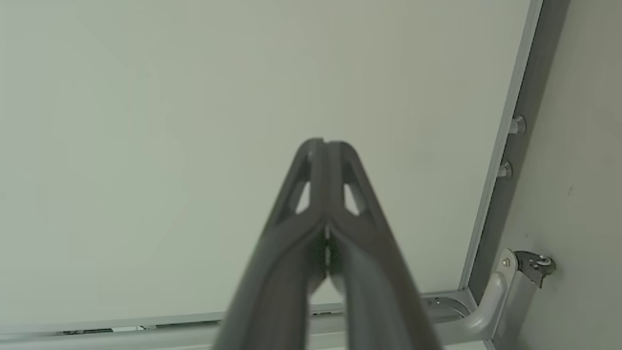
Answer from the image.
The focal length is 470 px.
Operator: How far away from the viewer does the point at column 88, row 183 sit?
A. 74.3cm
B. 356.0cm
C. 33.9cm
D. 162.6cm
Robot: A. 74.3cm
Operator: how far away is the point at column 201, row 21 from the camera in this shot
A. 89.8cm
B. 62.4cm
Robot: B. 62.4cm
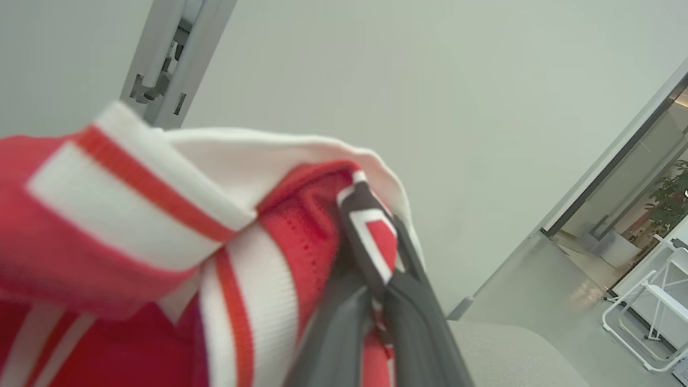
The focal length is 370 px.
Operator: How far away from the viewer does the point at column 459, row 52 sit?
A. 95.2cm
B. 60.5cm
C. 38.4cm
Robot: B. 60.5cm
Operator: how far away is the point at column 648, row 319 from the camera in this shot
A. 120.3cm
B. 256.4cm
C. 546.5cm
Robot: B. 256.4cm
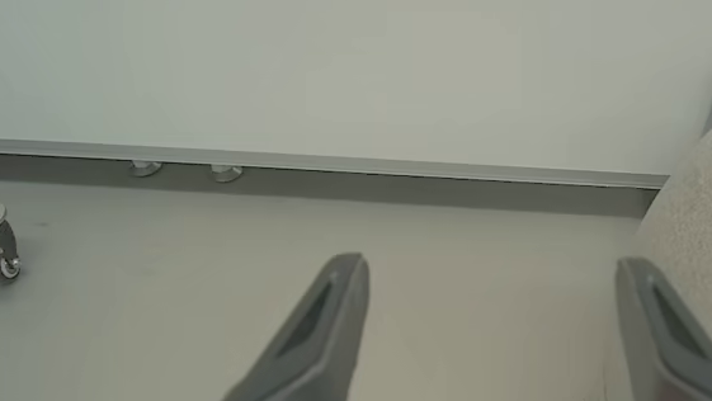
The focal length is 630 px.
Operator: How far away from the viewer does the point at column 323, row 340 sit?
A. 9.3cm
B. 17.0cm
C. 31.2cm
D. 5.1cm
Robot: A. 9.3cm
Operator: how far away is the point at column 111, row 305 from the camera in this shot
A. 37.9cm
B. 22.2cm
C. 110.5cm
D. 64.7cm
Robot: D. 64.7cm
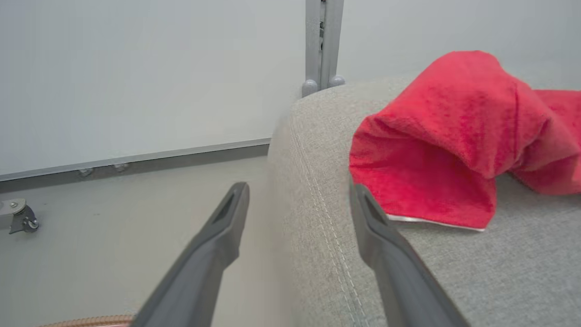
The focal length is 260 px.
Operator: How far away from the viewer does the point at column 87, row 283 sit?
A. 132.2cm
B. 47.9cm
C. 79.6cm
D. 219.5cm
Robot: B. 47.9cm
Operator: how far away is the point at column 270, row 108 from the camera in this shot
A. 63.4cm
B. 100.4cm
Robot: A. 63.4cm
